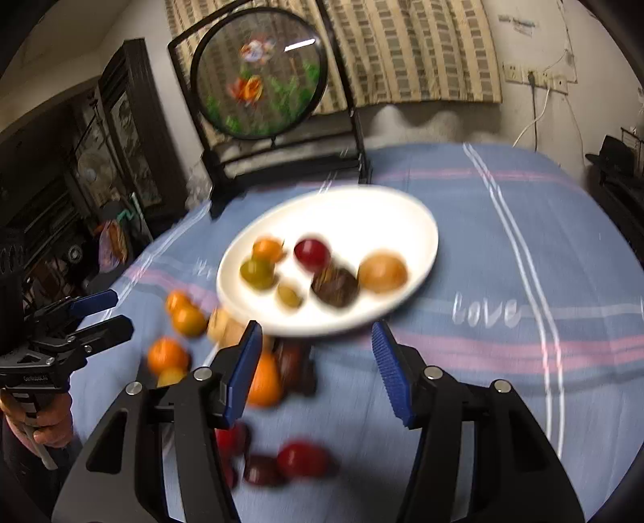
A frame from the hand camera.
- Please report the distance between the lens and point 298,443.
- 5.0 in
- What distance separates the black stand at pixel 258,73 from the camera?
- 14.2 in
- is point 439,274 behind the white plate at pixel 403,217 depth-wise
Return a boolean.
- false
